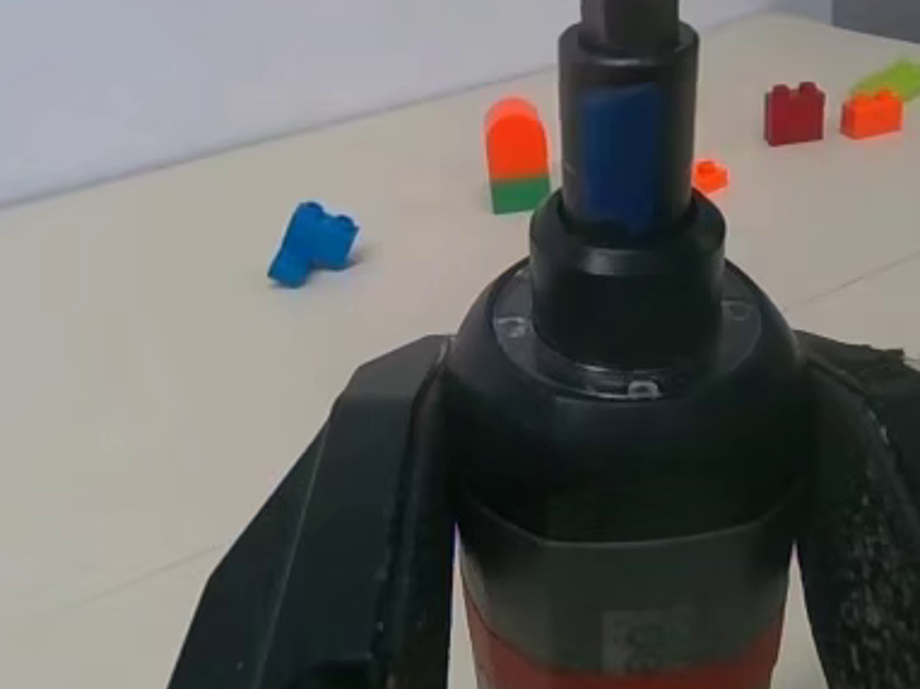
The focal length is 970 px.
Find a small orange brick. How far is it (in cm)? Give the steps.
Position in the image: (870, 116)
Opposite edges: (842, 120), (901, 108)
Apparent span = sqrt((901 - 842)**2 + (120 - 108)**2) = 60 px
Actual span ~ 3.6 cm
Depth = focal length * actual span / apparent span = 970 * 3.6 / 60 = 58.2 cm
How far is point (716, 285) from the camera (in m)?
0.080
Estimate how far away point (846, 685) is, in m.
0.076
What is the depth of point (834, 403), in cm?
8.0
